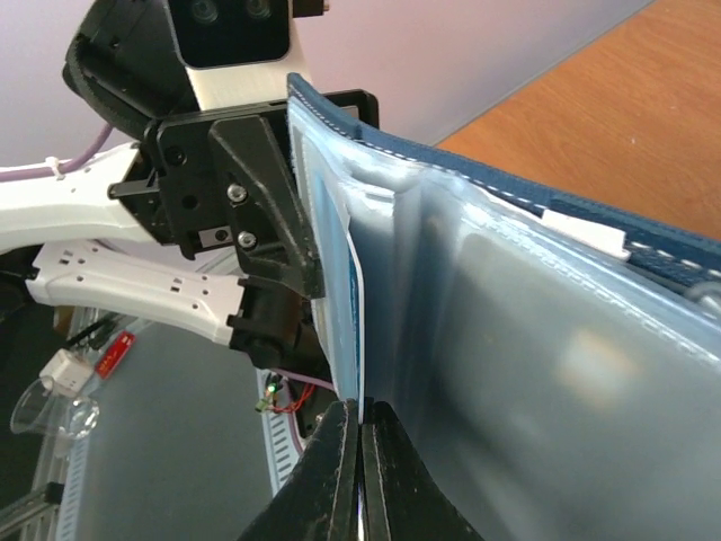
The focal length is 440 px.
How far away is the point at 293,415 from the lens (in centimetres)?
53.7

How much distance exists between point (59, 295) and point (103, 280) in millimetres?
41

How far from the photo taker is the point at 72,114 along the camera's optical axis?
0.590m

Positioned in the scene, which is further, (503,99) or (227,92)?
(503,99)

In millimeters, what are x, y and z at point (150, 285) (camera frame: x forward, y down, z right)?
(437, 18, -205)

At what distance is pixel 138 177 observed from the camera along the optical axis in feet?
1.004

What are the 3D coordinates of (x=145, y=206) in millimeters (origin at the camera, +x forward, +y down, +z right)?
(300, -41, -144)

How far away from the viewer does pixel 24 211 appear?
1.065 feet

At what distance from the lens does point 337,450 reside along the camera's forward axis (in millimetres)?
71

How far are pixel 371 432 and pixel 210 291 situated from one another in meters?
0.408

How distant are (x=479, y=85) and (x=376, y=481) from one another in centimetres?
76.3

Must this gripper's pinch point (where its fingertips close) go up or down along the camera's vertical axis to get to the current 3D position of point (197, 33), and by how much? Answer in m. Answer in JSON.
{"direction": "up", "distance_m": 0.117}

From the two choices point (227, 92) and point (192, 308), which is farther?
point (192, 308)

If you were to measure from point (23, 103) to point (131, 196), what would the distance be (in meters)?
0.424

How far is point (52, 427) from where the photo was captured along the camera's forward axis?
2.315 ft

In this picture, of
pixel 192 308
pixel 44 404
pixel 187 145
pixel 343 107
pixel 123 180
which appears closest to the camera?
pixel 187 145

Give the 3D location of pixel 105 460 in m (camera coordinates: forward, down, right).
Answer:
(0.667, 0.294, -0.383)

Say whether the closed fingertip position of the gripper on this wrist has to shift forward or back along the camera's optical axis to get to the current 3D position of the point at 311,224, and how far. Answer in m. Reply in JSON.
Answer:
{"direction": "forward", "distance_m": 0.038}

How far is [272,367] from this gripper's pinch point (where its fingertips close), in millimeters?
416

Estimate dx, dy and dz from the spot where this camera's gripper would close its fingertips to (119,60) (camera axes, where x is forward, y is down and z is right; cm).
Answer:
(12.2, -13.6, -11.8)

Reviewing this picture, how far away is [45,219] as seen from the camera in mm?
328

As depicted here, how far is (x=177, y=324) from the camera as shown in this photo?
0.457 meters

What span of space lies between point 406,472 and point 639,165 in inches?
21.94

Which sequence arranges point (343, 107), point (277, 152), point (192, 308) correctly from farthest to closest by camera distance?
point (192, 308), point (343, 107), point (277, 152)

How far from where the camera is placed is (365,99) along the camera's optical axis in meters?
0.201

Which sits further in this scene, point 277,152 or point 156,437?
point 156,437

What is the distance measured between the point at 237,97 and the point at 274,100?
15mm
